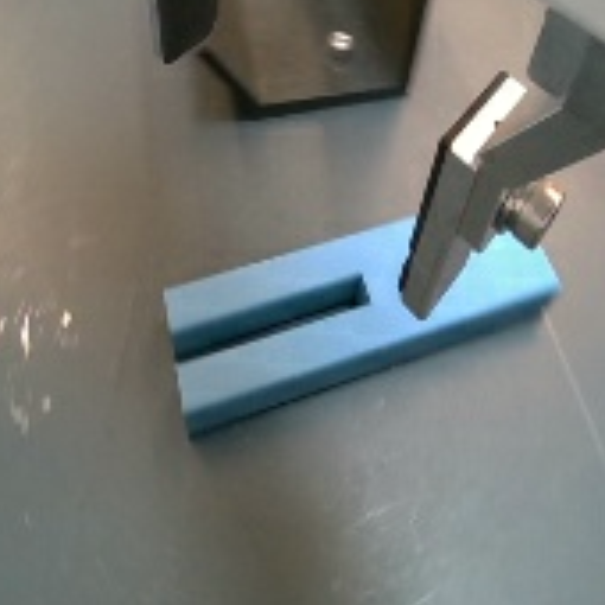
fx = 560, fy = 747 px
Operator: what's the real distance point (x=478, y=236) to point (x=55, y=19)
Report lengths in centimeters. Tell me briefly.
Robot: Best guess: 26.2 cm.
Operator: Give me the depth of point (x=478, y=236). Report lengths in centimeters. Answer in a sentence.
Robot: That's 11.5 cm.
Operator: how far away is point (x=55, y=19) from the camera in this shot
Report lengths in centimeters. Tell me briefly.
Robot: Depth: 28.5 cm.
Operator: What distance separates point (x=592, y=307) from the camera? Report lengths in centimeters. Answer in a sentence.
Robot: It's about 24.2 cm away.
